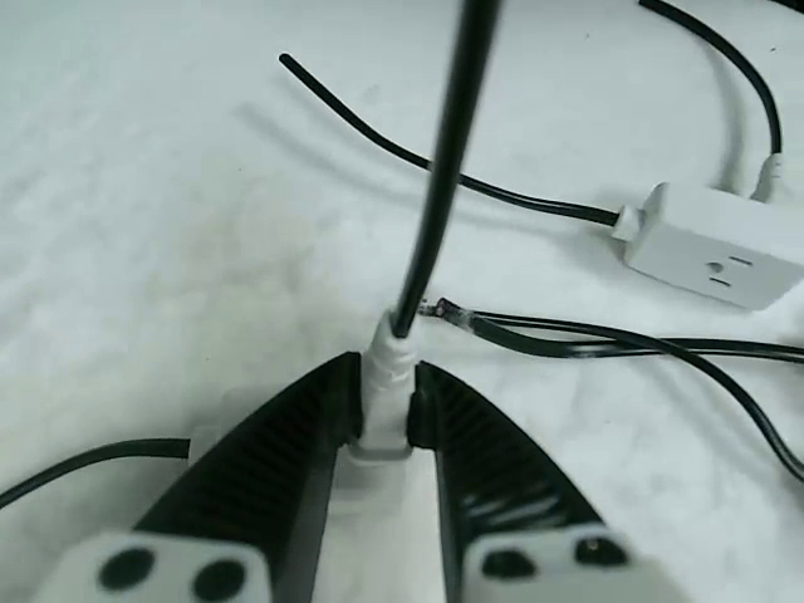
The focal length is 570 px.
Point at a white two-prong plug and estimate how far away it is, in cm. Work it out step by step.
Location: (388, 357)
Endpoints: (361, 385), (413, 389)
Apparent size = √((413 - 361)² + (389 - 385)²) = 52 px
Real size ≈ 1.2 cm
Distance = focal length × real size / apparent size = 570 × 1.2 / 52 = 13.2 cm
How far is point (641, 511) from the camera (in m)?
0.156
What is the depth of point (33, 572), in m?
0.144
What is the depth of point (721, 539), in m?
0.153
